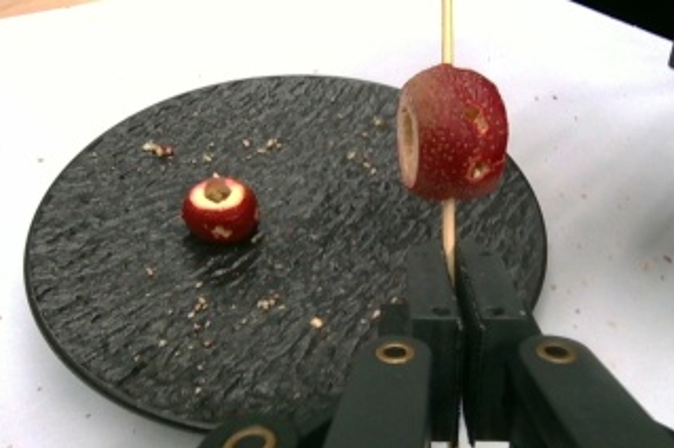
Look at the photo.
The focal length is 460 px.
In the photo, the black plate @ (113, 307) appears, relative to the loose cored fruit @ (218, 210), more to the left.
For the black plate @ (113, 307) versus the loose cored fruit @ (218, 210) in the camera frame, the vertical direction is down.
